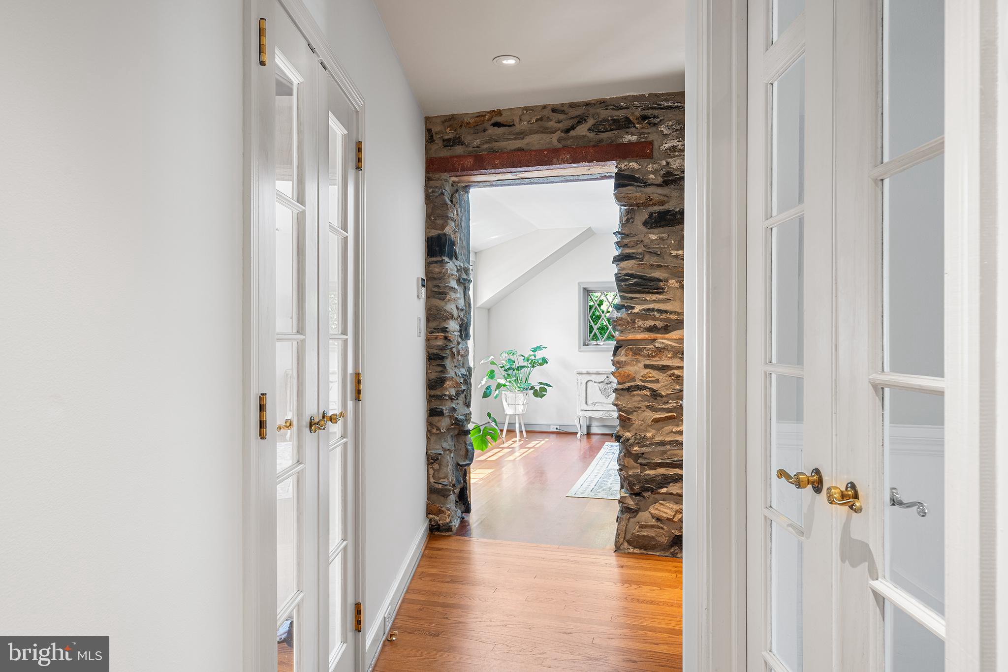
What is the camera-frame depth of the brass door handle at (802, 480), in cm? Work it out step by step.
Edge pixels: (776, 476), (822, 476)
Physical span across the view ~ 8.2 cm
Span in pixels = 822 - 776 = 46 px
Focal length ~ 670 px
Distance from the camera = focal length * physical span / span in pixels = 670 * 8.2 / 46 = 119.4 cm
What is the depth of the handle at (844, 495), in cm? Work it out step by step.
Edge pixels: (826, 497), (859, 497)
Physical span across the view ~ 4.9 cm
Span in pixels = 859 - 826 = 33 px
Distance from the camera = focal length * physical span / span in pixels = 670 * 4.9 / 33 = 99.5 cm
